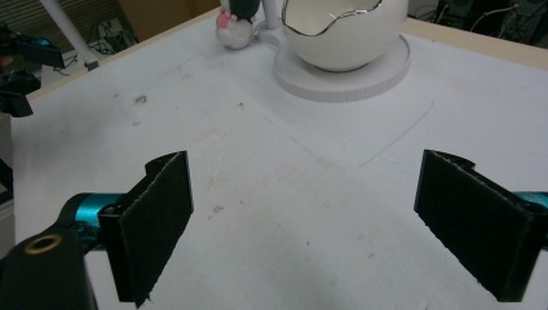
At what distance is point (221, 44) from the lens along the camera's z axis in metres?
0.466

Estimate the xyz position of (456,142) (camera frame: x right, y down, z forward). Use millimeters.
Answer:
(160, -10, 243)

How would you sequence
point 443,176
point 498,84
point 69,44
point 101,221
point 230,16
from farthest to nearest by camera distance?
point 69,44, point 230,16, point 498,84, point 443,176, point 101,221

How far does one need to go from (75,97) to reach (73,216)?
18.10 inches

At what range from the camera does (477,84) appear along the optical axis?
288 mm

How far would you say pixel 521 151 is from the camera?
0.224 meters

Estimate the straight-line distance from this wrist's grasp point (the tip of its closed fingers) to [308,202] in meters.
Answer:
0.121

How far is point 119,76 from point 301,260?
424mm

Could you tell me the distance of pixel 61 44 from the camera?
2.140 metres

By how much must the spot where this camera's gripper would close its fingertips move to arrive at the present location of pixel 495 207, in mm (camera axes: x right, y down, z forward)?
(46, 7, -43)

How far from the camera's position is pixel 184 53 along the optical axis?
18.52 inches

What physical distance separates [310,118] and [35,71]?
254.9 cm

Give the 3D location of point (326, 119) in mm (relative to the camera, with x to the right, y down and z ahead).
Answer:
(55, -37, 293)

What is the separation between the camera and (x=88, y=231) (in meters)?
0.066

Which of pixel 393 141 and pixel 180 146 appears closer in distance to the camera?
pixel 393 141

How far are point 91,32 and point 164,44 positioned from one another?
2040 mm

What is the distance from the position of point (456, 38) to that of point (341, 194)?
1.017ft

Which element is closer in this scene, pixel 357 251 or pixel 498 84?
pixel 357 251

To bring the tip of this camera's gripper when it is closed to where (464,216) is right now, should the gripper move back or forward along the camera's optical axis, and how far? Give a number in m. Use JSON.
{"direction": "back", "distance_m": 0.033}

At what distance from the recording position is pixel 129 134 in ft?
1.115

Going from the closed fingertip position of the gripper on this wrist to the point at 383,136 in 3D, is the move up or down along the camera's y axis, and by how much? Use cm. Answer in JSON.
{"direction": "up", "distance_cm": 2.4}

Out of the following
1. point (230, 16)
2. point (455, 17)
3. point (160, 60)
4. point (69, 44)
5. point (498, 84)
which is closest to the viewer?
point (498, 84)

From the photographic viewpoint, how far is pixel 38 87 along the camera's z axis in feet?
6.072

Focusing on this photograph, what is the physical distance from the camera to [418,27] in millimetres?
412

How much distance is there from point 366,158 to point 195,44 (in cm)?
37.6

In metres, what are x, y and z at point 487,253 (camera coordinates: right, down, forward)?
(0.056, 0.026, 0.072)
